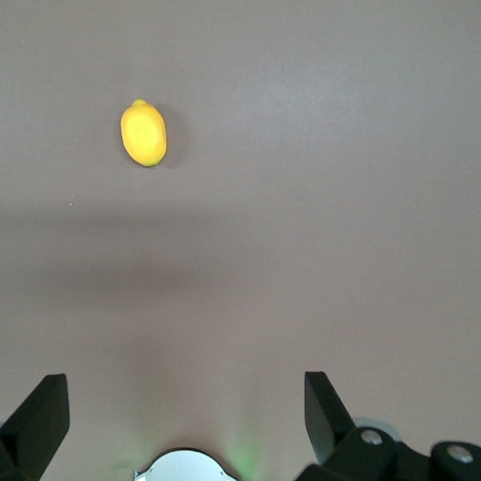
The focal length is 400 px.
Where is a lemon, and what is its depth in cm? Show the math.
Location: (143, 132)
Edges: (144, 101), (144, 166)
Apparent size = 166 - 101 = 65 px
Real size: about 8.9 cm
Depth = focal length * real size / apparent size = 400 * 8.9 / 65 = 54.8 cm
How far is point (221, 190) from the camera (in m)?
0.609
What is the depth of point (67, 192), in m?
0.619
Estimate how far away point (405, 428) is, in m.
0.683
